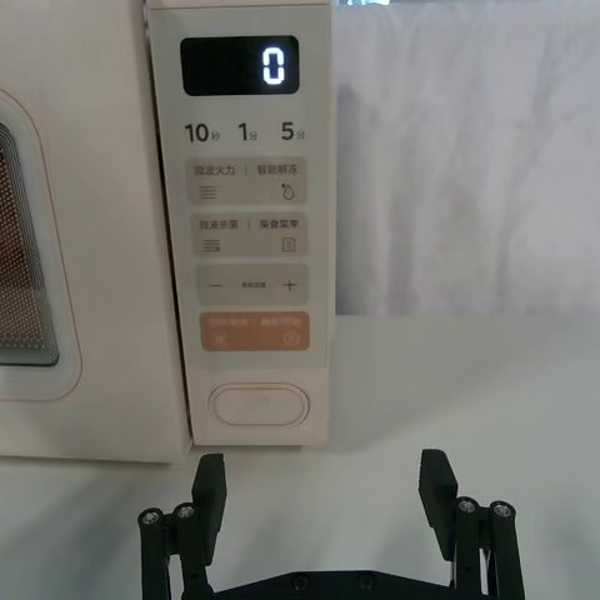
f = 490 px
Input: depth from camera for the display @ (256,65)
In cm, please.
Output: 21.7
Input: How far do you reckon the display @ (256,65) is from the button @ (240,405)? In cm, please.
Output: 17.7
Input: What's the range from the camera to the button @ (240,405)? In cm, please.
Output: 28.2
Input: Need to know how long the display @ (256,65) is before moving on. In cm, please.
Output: 5.2
